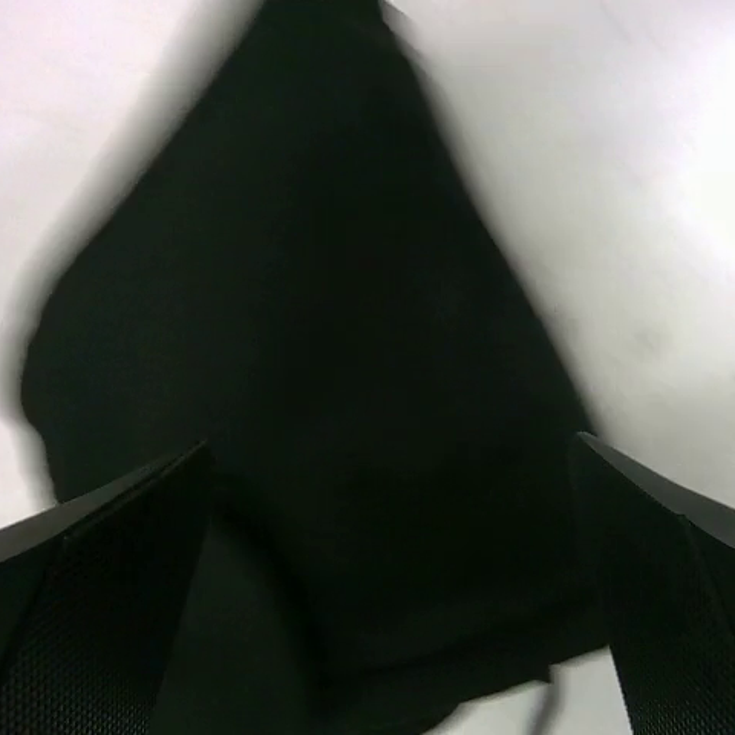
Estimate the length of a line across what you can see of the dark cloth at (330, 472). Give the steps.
Actual size ~ 30.2 cm
Endpoints: (166, 146), (445, 700)
Size in the image = sqrt((445 - 166)**2 + (700 - 146)**2) = 620 px
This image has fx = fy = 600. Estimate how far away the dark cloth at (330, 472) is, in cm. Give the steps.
Distance from the camera = focal length * actual size / size in the image = 600 * 30.2 / 620 = 29.2 cm
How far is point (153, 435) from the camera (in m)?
0.32
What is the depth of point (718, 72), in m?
0.20
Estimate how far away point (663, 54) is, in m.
0.20
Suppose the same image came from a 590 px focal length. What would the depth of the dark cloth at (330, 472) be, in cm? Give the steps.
Distance from the camera = focal length * actual size / size in the image = 590 * 30.2 / 620 = 28.7 cm
